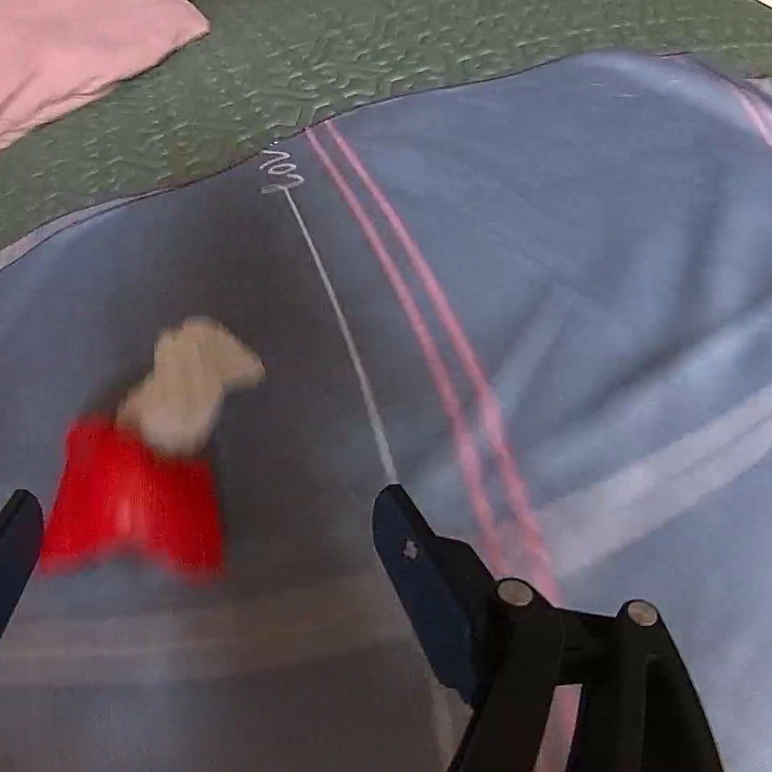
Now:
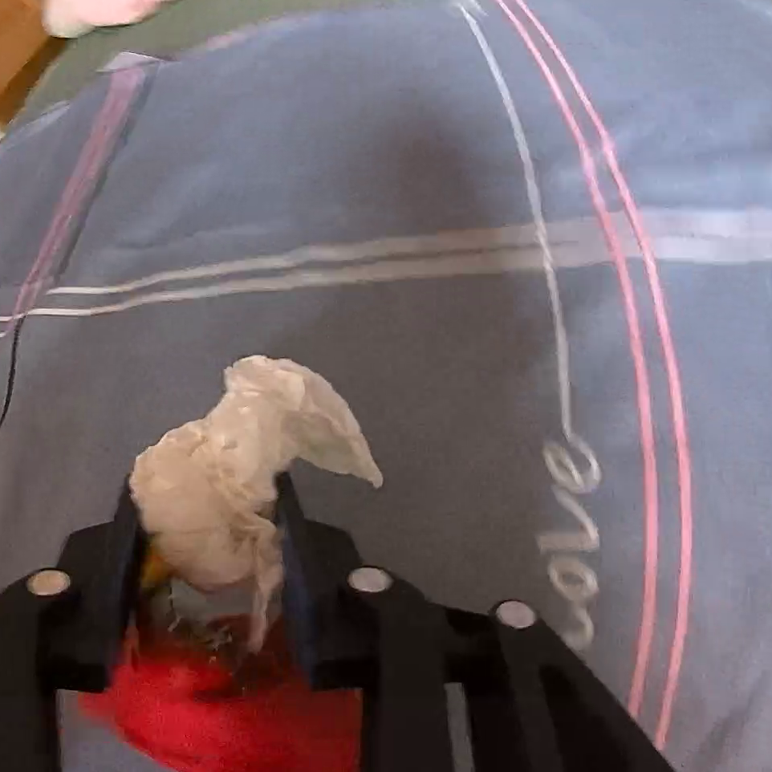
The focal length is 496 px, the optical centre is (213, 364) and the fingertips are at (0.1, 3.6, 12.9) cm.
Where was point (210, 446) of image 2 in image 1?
out of view
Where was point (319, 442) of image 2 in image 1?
out of view
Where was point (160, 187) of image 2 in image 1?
out of view
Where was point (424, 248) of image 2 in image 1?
[286, 618]
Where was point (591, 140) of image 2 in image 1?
[469, 409]
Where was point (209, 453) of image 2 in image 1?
out of view
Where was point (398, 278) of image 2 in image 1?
[266, 667]
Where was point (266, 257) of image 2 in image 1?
[108, 631]
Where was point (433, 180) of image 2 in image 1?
[278, 510]
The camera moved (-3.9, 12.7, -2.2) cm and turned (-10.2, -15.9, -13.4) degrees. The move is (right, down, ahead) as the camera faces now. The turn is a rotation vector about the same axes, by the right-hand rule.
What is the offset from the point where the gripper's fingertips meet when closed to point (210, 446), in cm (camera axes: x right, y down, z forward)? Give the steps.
Match in image 1: out of view, so can't triangulate
Depth by eye ≈ 11.1 cm
Right of the camera = (x - centre x) * depth / focal length = (210 - 213) * 11.1 / 496 = -0.1 cm
Down from the camera = (y - centre y) * depth / focal length = (446 - 364) * 11.1 / 496 = 1.8 cm
Offset = (right, down, depth) - fingertips = (-0.1, 1.8, 11.1) - (0.1, 3.6, 12.9) = (-0.2, -1.8, -1.8) cm
Would closing now pinch that exact spot? no
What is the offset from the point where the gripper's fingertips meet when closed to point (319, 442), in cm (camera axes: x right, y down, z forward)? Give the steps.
Match in image 1: out of view, so can't triangulate
Depth by eye ≈ 13.4 cm
Right of the camera = (x - centre x) * depth / focal length = (319 - 213) * 13.4 / 496 = 2.9 cm
Down from the camera = (y - centre y) * depth / focal length = (442 - 364) * 13.4 / 496 = 2.1 cm
Offset = (right, down, depth) - fingertips = (2.9, 2.1, 13.4) - (0.1, 3.6, 12.9) = (2.8, -1.5, 0.5) cm
Would closing now pinch that exact spot? maybe
